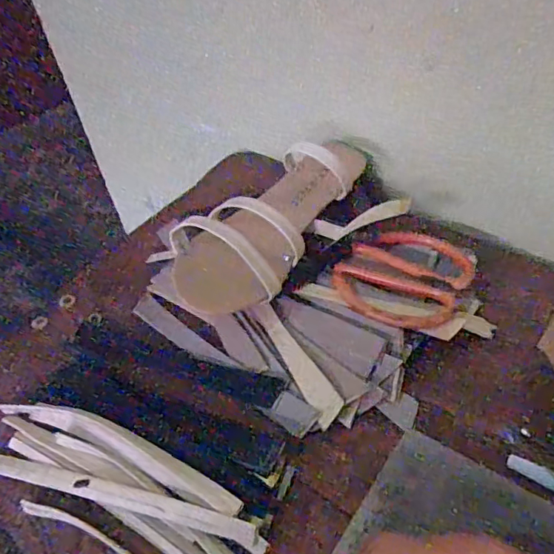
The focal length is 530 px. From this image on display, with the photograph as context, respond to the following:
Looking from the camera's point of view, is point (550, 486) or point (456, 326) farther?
point (456, 326)

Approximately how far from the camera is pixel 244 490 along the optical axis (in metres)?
0.314

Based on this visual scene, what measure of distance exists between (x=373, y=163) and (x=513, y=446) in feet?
0.894

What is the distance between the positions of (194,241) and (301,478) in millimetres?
184

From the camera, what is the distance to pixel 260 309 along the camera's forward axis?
0.389 metres

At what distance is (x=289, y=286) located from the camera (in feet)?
1.289

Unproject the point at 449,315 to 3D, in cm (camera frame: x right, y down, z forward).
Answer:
(12.1, 2.7, 37.2)

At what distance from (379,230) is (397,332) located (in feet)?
0.330

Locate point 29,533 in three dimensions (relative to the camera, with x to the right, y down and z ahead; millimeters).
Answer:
(-145, 151, 311)

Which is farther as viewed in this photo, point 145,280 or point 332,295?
point 145,280

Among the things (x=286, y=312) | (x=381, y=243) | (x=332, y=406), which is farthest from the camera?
(x=381, y=243)

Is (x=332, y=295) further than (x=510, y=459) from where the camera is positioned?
Yes

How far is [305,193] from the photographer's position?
0.460m

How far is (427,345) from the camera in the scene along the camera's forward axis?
366 mm

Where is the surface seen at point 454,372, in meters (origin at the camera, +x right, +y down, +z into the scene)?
(0.122, 0.066, 0.363)

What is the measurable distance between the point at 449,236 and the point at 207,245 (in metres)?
0.204

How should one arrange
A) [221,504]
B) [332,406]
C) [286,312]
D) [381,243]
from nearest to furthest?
[221,504] < [332,406] < [286,312] < [381,243]

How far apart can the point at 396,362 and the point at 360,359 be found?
0.025 m

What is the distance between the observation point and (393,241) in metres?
0.431

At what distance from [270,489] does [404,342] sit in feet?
0.433

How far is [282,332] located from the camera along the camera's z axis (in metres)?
0.383

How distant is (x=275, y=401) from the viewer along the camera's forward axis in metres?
0.357

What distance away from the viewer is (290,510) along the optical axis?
0.314 metres
